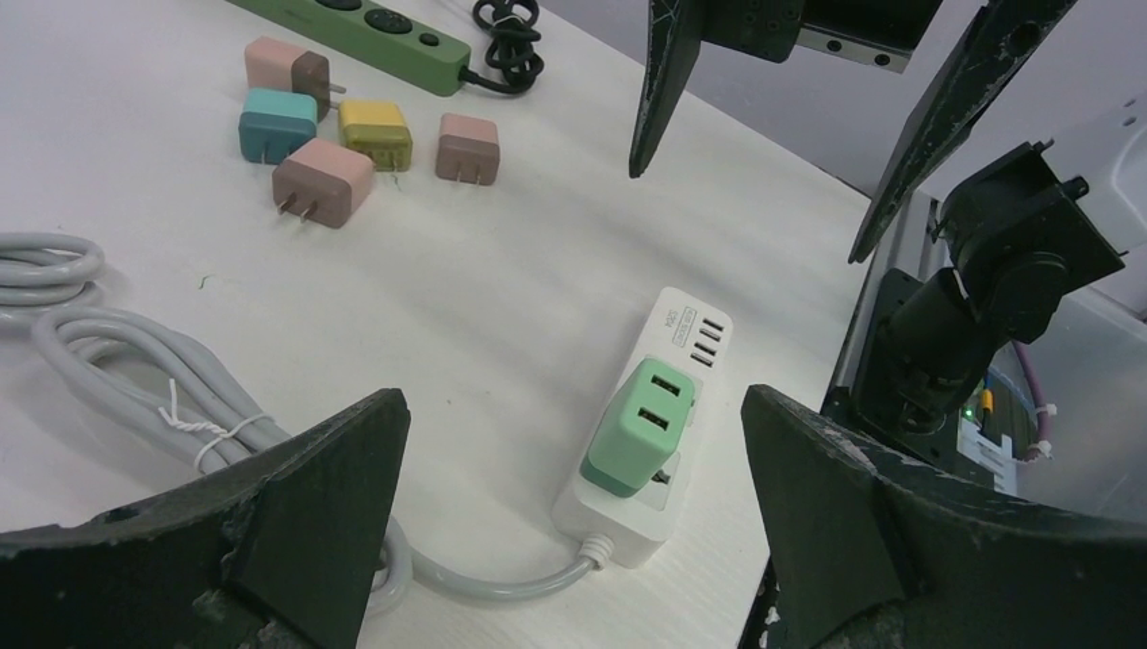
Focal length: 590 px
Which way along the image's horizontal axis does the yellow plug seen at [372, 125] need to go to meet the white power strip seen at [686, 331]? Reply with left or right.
right
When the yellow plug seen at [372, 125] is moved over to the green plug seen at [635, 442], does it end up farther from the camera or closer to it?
closer
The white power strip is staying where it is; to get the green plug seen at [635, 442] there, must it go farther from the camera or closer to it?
farther
